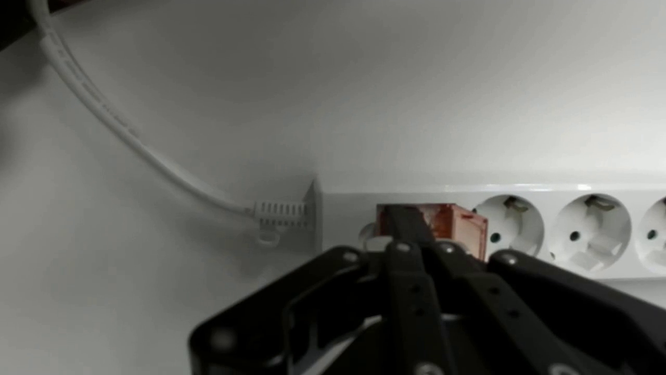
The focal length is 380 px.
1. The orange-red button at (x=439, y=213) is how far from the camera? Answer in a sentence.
The depth of the orange-red button at (x=439, y=213) is 177 mm.
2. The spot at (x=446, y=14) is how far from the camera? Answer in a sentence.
The depth of the spot at (x=446, y=14) is 194 mm.
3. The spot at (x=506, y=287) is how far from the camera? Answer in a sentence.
The depth of the spot at (x=506, y=287) is 99 mm.
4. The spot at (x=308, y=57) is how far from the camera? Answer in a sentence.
The depth of the spot at (x=308, y=57) is 193 mm.
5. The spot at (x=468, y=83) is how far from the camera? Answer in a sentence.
The depth of the spot at (x=468, y=83) is 202 mm.
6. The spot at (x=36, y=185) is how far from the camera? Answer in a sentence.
The depth of the spot at (x=36, y=185) is 196 mm.
